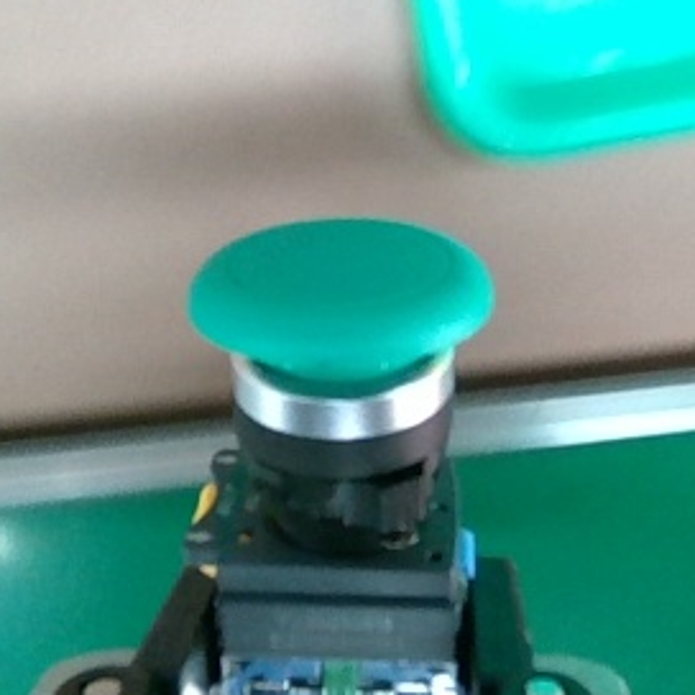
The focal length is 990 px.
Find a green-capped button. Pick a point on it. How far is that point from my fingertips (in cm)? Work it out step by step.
Where the fingertips would meet: at (355, 617), depth ≈ 16.4 cm
Green-capped button: at (330, 302), depth ≈ 13.0 cm
Ahead = object depth − fingertip depth = 13.0 − 16.4 = -3.4 cm
Right of the fingertips ≈ -0.1 cm
Down from the fingertips ≈ -5.4 cm
Distance = √(ahead² + right² + down²) = √((-3.4)² + (-0.1)² + (-5.4)²) = 6.4 cm
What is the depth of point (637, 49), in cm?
29.5
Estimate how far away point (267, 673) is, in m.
0.137
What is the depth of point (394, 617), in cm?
13.1
